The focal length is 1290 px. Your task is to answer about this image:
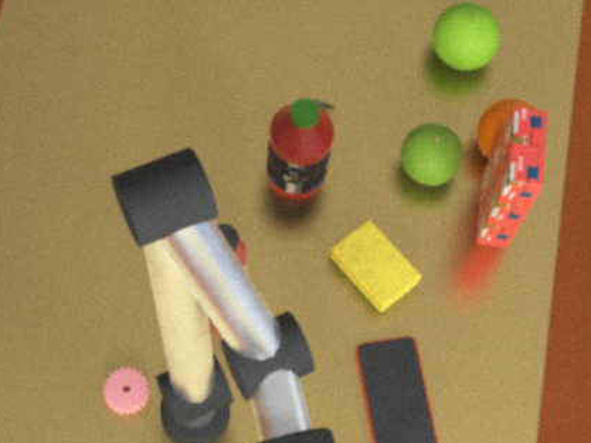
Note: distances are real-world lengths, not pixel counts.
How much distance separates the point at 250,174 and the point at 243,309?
0.504 metres

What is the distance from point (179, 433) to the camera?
1334 mm

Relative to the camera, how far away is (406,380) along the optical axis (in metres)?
1.398

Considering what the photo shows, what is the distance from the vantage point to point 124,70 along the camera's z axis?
60.26 inches

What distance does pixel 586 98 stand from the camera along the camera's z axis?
8.201 ft

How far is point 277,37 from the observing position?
61.44 inches

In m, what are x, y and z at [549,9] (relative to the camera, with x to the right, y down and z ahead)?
(0.318, -0.267, 1.601)

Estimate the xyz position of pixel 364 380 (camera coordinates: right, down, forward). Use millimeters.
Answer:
(75, 172, 1395)

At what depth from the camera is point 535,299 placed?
1451 mm

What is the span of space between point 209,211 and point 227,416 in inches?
18.29

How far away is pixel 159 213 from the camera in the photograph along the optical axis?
915 mm

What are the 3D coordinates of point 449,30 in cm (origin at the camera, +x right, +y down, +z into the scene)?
(18.1, -22.4, 150.3)

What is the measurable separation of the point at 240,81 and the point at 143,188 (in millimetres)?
638

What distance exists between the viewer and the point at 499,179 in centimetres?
137.1

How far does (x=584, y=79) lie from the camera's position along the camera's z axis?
251.5 cm

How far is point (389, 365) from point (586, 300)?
40.50 inches
